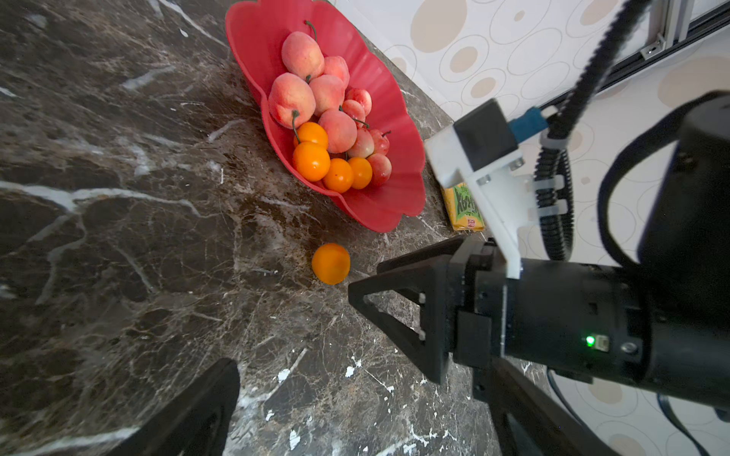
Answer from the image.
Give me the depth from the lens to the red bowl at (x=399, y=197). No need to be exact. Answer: 12 inches
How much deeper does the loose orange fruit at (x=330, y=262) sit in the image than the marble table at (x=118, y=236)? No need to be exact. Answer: 3 inches
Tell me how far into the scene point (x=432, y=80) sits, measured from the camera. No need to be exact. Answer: 23 inches
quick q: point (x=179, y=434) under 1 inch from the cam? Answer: no
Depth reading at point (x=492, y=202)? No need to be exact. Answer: 6 inches
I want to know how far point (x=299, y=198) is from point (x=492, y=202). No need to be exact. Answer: 6 inches
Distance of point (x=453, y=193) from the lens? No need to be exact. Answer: 19 inches
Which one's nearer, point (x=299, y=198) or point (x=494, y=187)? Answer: point (x=494, y=187)
